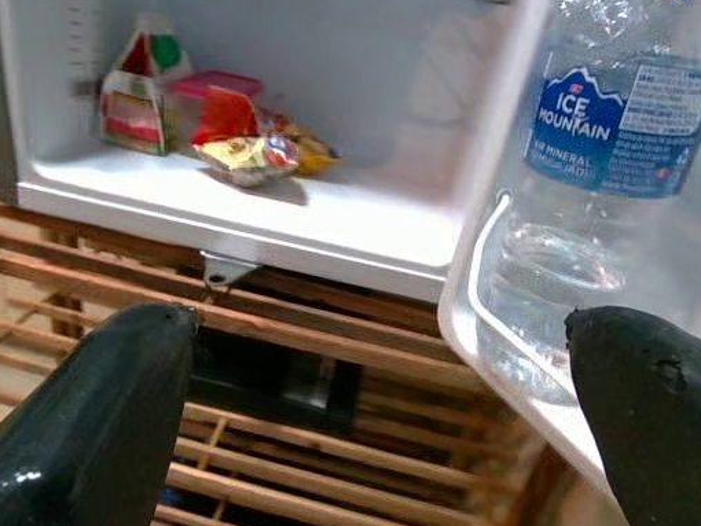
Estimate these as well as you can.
the point at (21, 2) / the point at (617, 438) distance (millimeters): 466
the point at (35, 273) depth from viewpoint (millimeters): 404
camera depth of the point at (462, 40) (millimeters): 531
the point at (462, 40) ↔ the point at (172, 309) distance (millimeters): 512
